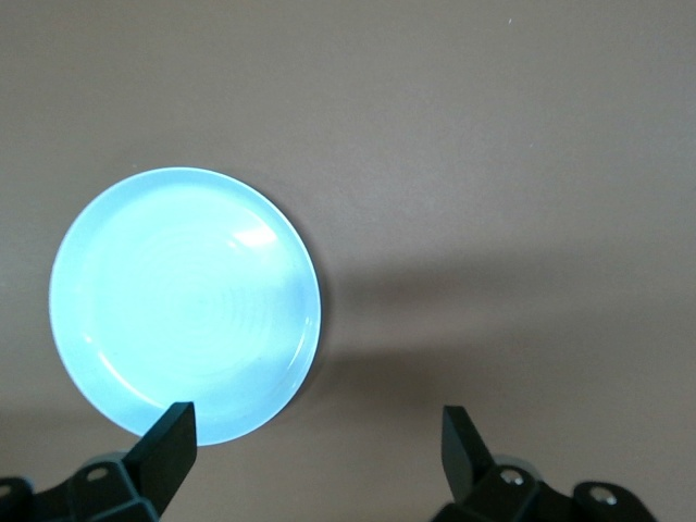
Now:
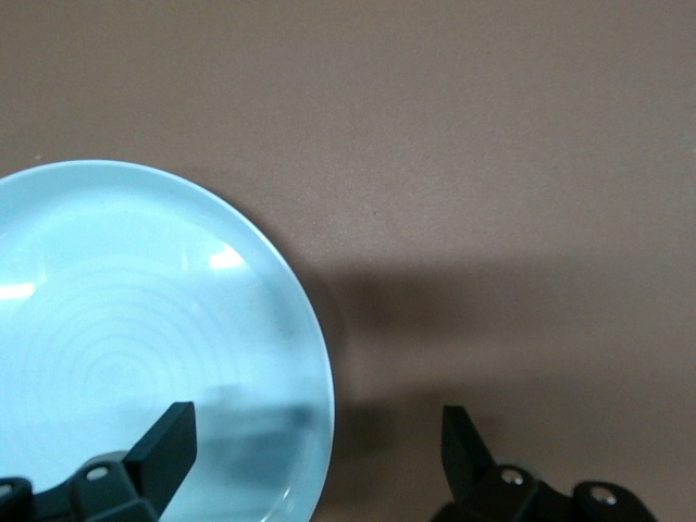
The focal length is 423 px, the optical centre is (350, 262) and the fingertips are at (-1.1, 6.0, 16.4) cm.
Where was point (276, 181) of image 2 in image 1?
[303, 179]
